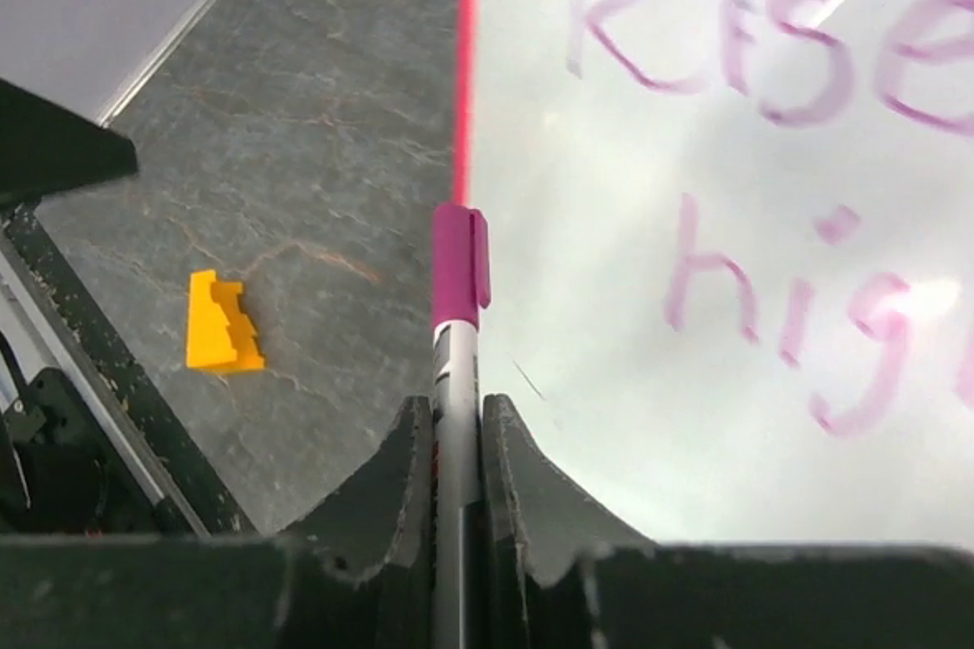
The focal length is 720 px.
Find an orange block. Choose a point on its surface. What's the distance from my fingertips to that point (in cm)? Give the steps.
Where the fingertips would meet: pixel (463, 410), depth ≈ 14.9 cm
Orange block: pixel (221, 341), depth ≈ 45.4 cm
Forward = object depth − fingertip depth = 45.4 − 14.9 = 30.5 cm
Right of the fingertips ≈ -15.6 cm
Down from the fingertips ≈ -0.9 cm
Distance = √(forward² + right² + down²) = √(30.5² + (-15.6)² + (-0.9)²) = 34.3 cm
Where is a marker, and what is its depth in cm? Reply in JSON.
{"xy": [460, 226], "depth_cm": 18.0}
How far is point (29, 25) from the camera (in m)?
0.56
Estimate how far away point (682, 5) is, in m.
0.21
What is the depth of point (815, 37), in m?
0.20
